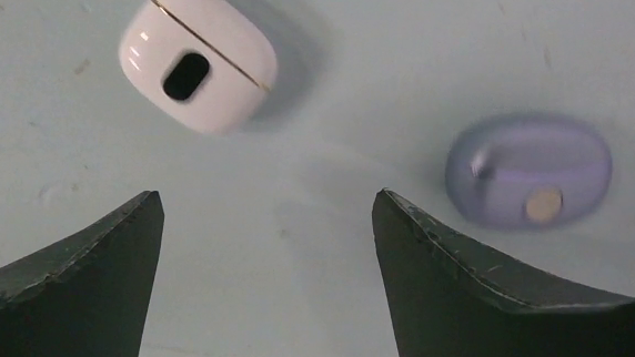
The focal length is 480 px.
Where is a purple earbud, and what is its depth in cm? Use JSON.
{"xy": [527, 176], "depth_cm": 18.2}
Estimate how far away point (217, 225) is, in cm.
20.5
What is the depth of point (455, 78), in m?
0.20
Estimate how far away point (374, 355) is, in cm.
22.7
